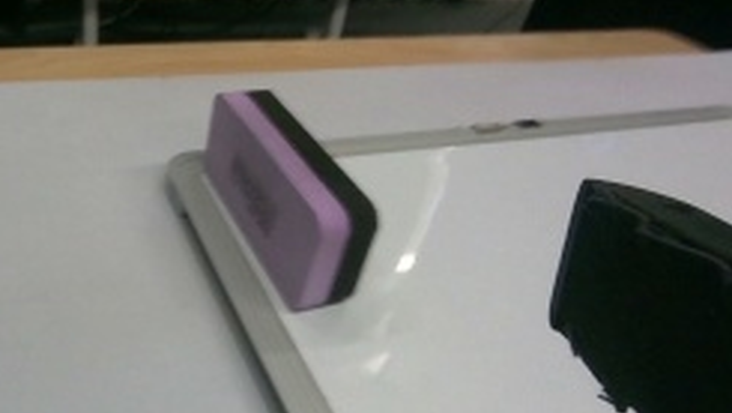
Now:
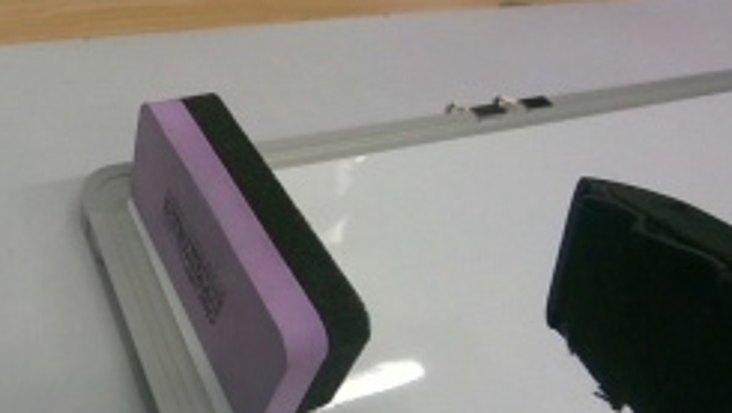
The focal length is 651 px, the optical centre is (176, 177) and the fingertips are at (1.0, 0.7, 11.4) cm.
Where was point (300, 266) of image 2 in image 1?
[329, 180]
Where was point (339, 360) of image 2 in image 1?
[359, 240]
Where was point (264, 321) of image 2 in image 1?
[304, 213]
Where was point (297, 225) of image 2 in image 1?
[326, 159]
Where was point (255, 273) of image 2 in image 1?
[298, 185]
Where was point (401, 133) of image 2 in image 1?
[416, 139]
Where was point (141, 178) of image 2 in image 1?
[214, 150]
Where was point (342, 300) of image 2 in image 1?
[358, 202]
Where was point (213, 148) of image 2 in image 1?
[268, 118]
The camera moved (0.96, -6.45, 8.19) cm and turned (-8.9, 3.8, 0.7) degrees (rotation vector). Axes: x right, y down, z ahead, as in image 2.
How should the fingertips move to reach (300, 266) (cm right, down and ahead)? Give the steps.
Match in image 1: (329, 180)
Lens distortion: small
Corrected for the turn = (329, 180) rotated by (8.9, -3.8, -0.7) degrees = (285, 77)
Parallax in y = 77 - 266 = -189 px
Pixels from centre = 77 - 177 = -100 px
Depth = (focal length * move down - pixels from centre * move ahead) / parallax = (651 * (-6.45) - (-100) * 8.19) / (-189) = (-4198.95 - (-819)) / (-189) = -3379.95 / (-189) = 17.9 cm
Right of the camera = (x - centre x) * depth / focal length = (300 - 176) * 17.9 / 651 = 3.4 cm
Down from the camera = (y - centre y) * depth / focal length = (266 - 177) * 17.9 / 651 = 2.4 cm
From the fingertips = (right, down, depth) - fingertips = (3.4, 2.4, 17.9) - (1.0, 0.7, 11.4) = (2.4, 1.7, 6.5) cm
Between the fingers? no
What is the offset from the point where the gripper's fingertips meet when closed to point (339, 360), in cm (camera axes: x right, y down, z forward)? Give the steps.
Match in image 1: (359, 240)
Lens distortion: small
Corrected for the turn = (359, 240) rotated by (8.9, -3.8, -0.7) degrees = (313, 136)
Parallax in y = 136 - 360 = -224 px
Pixels from centre = 136 - 177 = -41 px
Depth = (focal length * move down - pixels from centre * move ahead) / parallax = (651 * (-6.45) - (-41) * 8.19) / (-224) = (-4198.95 - (-335.79)) / (-224) = -3863.16 / (-224) = 17.2 cm
Right of the camera = (x - centre x) * depth / focal length = (339 - 176) * 17.2 / 651 = 4.3 cm
Down from the camera = (y - centre y) * depth / focal length = (360 - 177) * 17.2 / 651 = 4.8 cm
From the fingertips = (right, down, depth) - fingertips = (4.3, 4.8, 17.2) - (1.0, 0.7, 11.4) = (3.3, 4.1, 5.8) cm
Between the fingers? no
